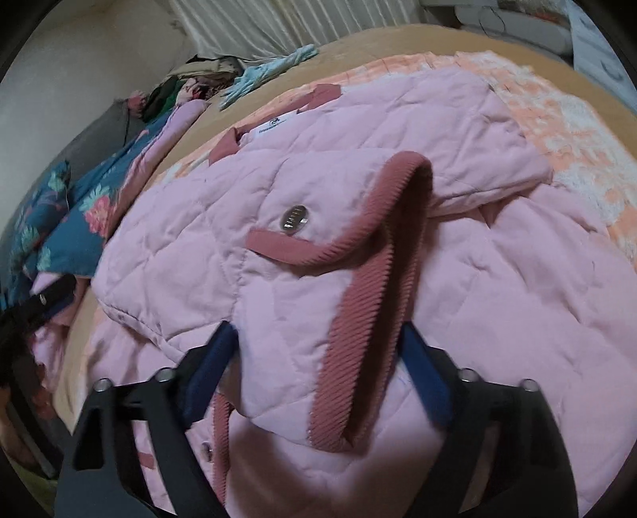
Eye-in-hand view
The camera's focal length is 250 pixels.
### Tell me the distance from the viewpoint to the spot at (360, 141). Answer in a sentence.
From the viewpoint of this photo, the spot at (360, 141) is 0.165 m away.

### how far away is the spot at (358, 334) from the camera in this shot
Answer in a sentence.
The distance between the lens and the spot at (358, 334) is 0.082 m.

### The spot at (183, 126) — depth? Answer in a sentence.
The image puts the spot at (183, 126) at a depth of 0.951 m.

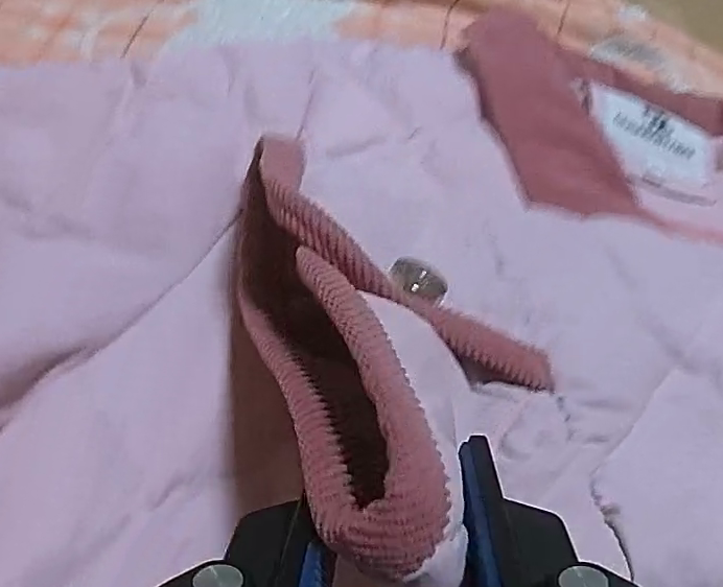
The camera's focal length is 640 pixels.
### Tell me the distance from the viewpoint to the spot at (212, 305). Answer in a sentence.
From the viewpoint of this photo, the spot at (212, 305) is 0.174 m away.

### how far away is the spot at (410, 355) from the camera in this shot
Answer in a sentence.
The distance between the lens and the spot at (410, 355) is 0.126 m.

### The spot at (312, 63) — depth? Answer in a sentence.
The image puts the spot at (312, 63) at a depth of 0.260 m.

